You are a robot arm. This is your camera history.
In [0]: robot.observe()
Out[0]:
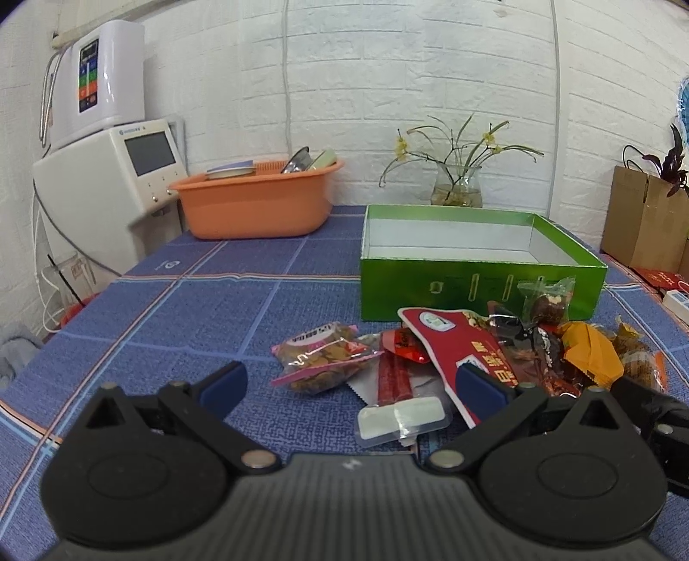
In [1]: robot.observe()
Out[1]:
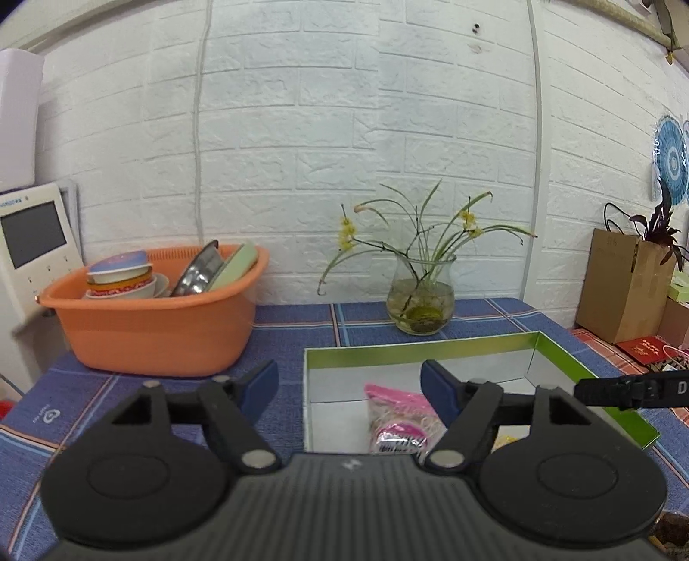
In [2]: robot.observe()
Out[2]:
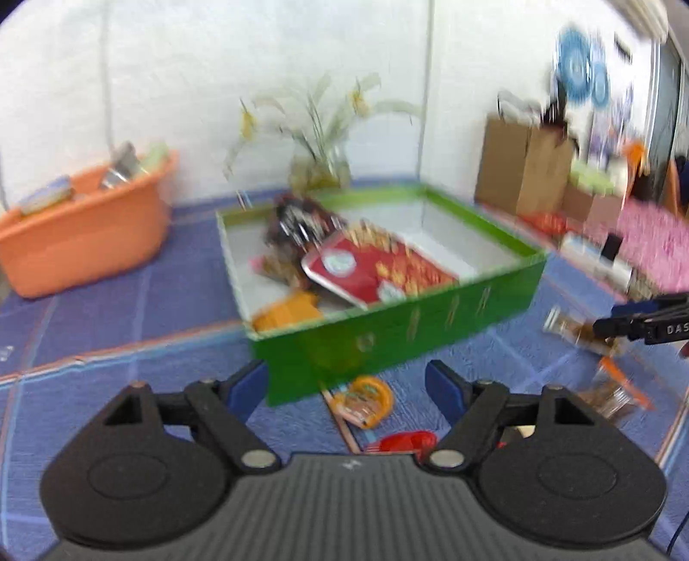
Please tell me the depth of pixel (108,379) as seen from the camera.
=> 208 mm
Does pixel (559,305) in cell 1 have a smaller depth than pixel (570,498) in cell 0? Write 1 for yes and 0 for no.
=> 0
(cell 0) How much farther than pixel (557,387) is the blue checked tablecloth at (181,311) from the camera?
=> 155 mm
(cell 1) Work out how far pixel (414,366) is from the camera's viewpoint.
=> 329 mm
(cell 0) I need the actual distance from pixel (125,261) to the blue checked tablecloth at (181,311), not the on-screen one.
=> 444 mm
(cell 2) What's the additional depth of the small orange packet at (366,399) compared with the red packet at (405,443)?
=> 30 mm
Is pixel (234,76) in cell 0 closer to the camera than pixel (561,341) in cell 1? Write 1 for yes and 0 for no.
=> 0
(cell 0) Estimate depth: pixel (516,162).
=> 681 mm
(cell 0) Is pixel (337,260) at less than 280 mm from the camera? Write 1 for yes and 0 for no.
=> 0
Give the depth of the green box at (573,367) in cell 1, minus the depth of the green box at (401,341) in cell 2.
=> 49 mm
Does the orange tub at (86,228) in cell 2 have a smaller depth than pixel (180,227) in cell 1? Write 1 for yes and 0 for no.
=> 1
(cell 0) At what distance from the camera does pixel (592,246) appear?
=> 753 mm
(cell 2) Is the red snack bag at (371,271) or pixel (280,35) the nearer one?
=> the red snack bag at (371,271)
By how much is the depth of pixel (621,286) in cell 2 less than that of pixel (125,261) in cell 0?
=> 109 mm
